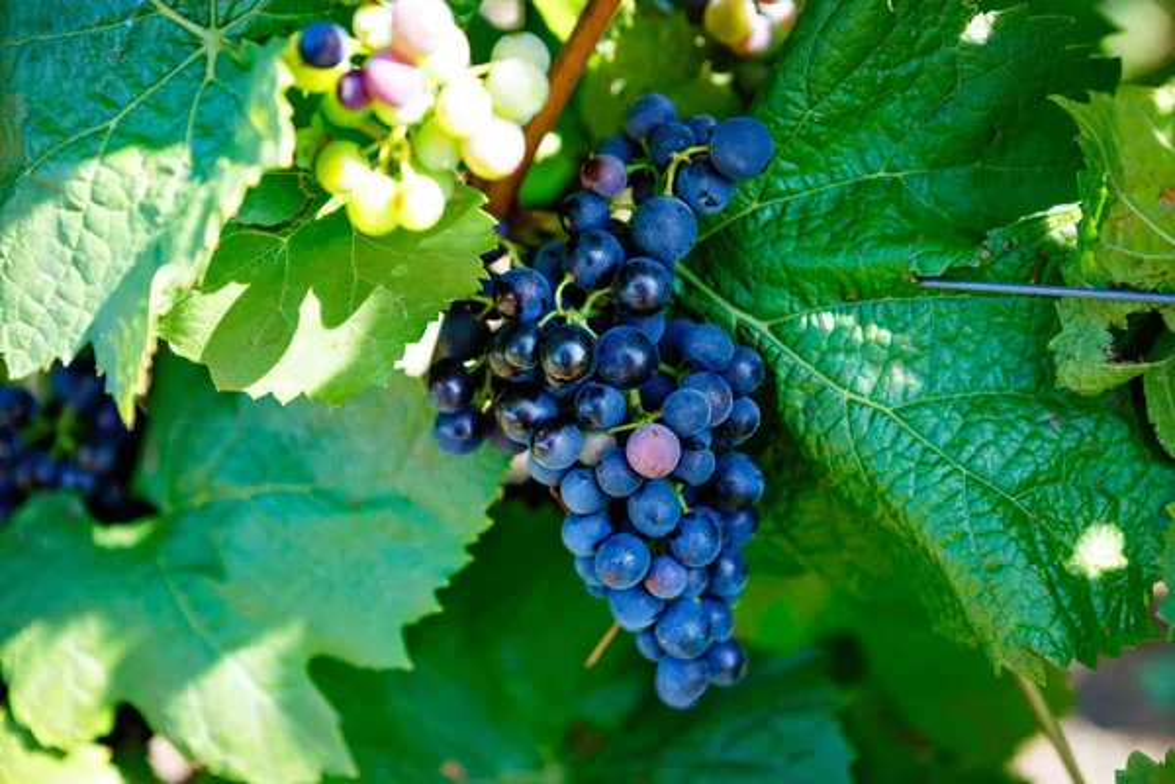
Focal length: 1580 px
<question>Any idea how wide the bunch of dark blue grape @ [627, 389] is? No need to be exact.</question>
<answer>roughly 0.08 m</answer>
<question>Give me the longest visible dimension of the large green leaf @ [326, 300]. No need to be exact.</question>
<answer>roughly 0.08 m</answer>
